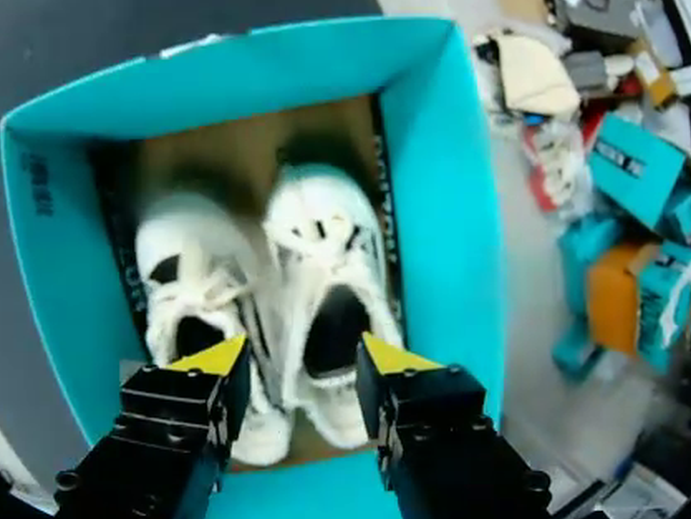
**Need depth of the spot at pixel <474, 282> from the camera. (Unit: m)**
Maybe 0.223 meters.

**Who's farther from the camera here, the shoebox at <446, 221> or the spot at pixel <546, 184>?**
That's the spot at pixel <546, 184>.

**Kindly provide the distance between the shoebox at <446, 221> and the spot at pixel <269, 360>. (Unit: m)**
Approximately 0.171 meters.

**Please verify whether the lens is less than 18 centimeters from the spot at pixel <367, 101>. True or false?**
false

